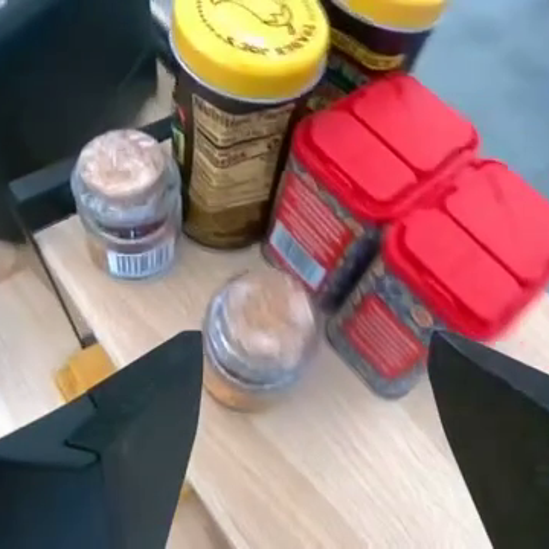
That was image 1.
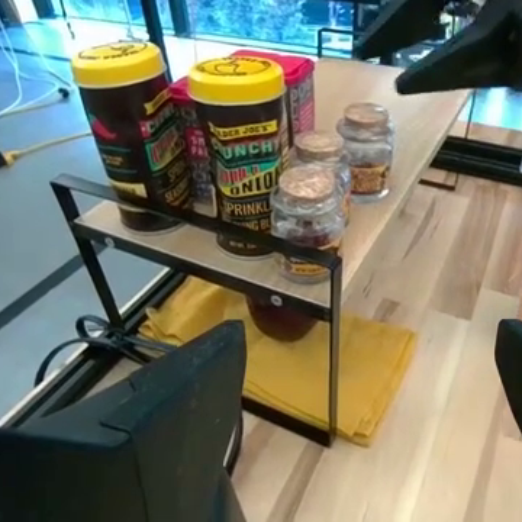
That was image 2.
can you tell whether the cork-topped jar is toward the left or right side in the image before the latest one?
left
